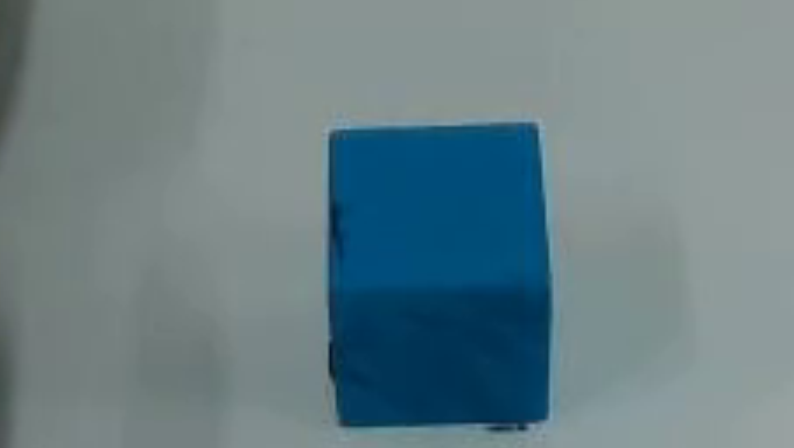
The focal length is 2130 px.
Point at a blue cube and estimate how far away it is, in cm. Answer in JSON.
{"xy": [442, 271], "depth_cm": 45.3}
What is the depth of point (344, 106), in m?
0.557
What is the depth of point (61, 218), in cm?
53.7
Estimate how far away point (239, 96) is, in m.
0.562
